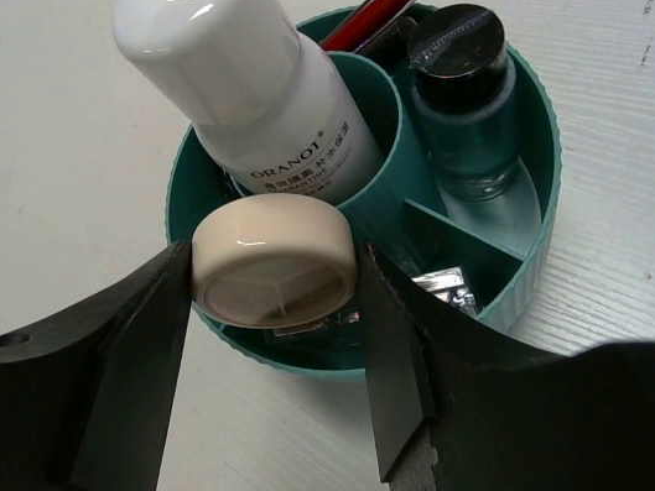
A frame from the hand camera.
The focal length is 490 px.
Suppose a gust pushed the round compact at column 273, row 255 rightward in the camera's view. Would that bring it nearer to the black cap at column 457, row 45 side to side?
Answer: yes
Passing an item from the spot of the black cap at column 457, row 45 to the spot of the round compact, which image direction does it move: left or right?
Answer: left
Which side should I shove the white bottle at column 203, row 27 from, right or left, so it slides out of the frame across the closer side edge?
Answer: right
In a depth visualization where nearer surfaces are drawn brighter, which would appear darker, the white bottle at column 203, row 27 or the black cap at column 457, row 45?
Answer: the black cap
If this photo were printed and then turned round through a full circle, which side would the white bottle at column 203, row 27 be on, left or right?
Answer: left
First claim: the black cap at column 457, row 45 is not nearer the camera than the white bottle at column 203, row 27. Second claim: the white bottle at column 203, row 27 is not nearer the camera than the black cap at column 457, row 45. Which is accurate, the first claim or the second claim?
Answer: the first claim
